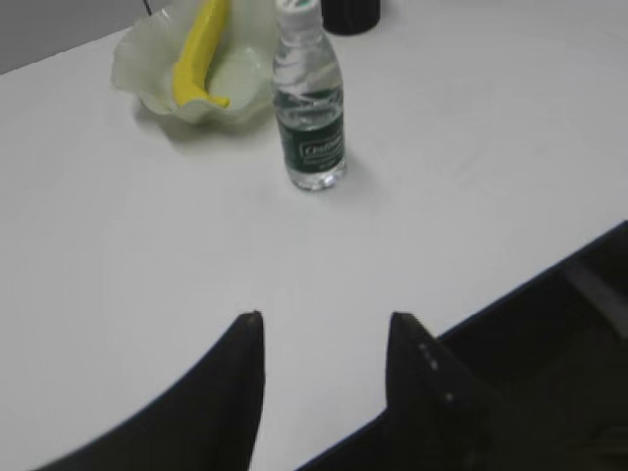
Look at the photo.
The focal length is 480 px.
Input: Judging by depth only, is the point at x=197, y=237 nearer to the viewer than the point at x=276, y=30?
(A) No (B) Yes
Output: B
Input: Measured from the camera, is the point at x=158, y=124 farther than the point at x=188, y=272?
(A) Yes (B) No
Output: A
Input: Please tell me whether the point at x=147, y=269 or the point at x=488, y=98 is farther from the camera.
(A) the point at x=488, y=98 (B) the point at x=147, y=269
Output: A
Input: Need depth of the point at x=18, y=261 from the camera.
(A) 1.55 m (B) 0.44 m (C) 0.83 m (D) 2.92 m
Output: B
Input: I'm wondering how far the point at x=488, y=98 is from the point at x=18, y=261.
(A) 1.02 m (B) 2.15 m (C) 0.48 m
Output: C
Input: How far are the point at x=197, y=237 and the point at x=188, y=272 from each other?
(A) 0.02 m (B) 0.07 m (C) 0.01 m (D) 0.04 m
Output: D
